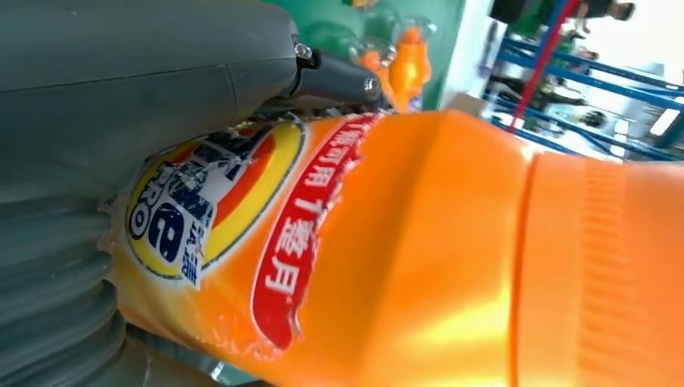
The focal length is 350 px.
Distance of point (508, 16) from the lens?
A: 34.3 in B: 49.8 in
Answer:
A
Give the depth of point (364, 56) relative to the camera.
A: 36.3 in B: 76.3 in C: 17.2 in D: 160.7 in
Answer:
C
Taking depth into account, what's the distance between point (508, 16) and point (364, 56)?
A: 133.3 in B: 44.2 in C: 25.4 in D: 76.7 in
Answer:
C
